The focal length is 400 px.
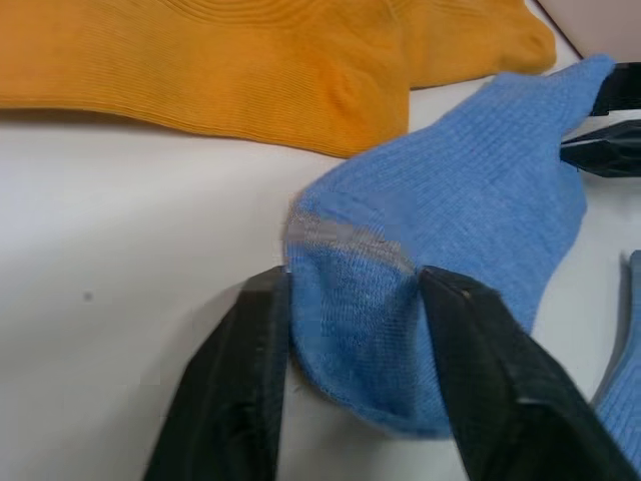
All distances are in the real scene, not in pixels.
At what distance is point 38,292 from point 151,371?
2.9 cm

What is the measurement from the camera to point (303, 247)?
0.334 feet

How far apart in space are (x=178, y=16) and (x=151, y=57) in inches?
0.81

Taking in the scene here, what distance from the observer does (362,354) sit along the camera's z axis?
9.6cm

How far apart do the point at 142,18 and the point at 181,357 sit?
0.288 ft

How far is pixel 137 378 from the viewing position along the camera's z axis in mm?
83

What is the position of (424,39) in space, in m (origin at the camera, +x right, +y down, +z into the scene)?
(0.049, -0.095, 0.184)

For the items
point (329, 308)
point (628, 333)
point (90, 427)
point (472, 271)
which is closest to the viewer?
point (90, 427)

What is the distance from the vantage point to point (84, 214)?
9.3cm

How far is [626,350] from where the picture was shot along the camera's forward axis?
0.511ft

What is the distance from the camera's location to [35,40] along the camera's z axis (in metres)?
0.085

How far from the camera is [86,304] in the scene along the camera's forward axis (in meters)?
0.085

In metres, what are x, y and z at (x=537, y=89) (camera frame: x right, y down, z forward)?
(0.094, -0.065, 0.169)

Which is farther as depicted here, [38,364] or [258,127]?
[258,127]

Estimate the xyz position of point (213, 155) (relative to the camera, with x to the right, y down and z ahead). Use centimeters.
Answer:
(-3.1, -2.5, 11.5)

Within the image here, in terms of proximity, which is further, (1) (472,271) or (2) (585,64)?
(2) (585,64)

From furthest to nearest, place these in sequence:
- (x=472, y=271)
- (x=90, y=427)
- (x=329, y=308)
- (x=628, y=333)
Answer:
1. (x=628, y=333)
2. (x=472, y=271)
3. (x=329, y=308)
4. (x=90, y=427)

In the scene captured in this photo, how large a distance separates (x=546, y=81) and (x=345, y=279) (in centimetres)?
14.4

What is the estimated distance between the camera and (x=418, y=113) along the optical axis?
0.571 feet

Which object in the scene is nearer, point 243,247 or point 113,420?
point 113,420

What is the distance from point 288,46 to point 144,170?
2.60 inches

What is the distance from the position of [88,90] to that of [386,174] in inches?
3.26

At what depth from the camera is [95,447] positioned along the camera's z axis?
7.5 centimetres
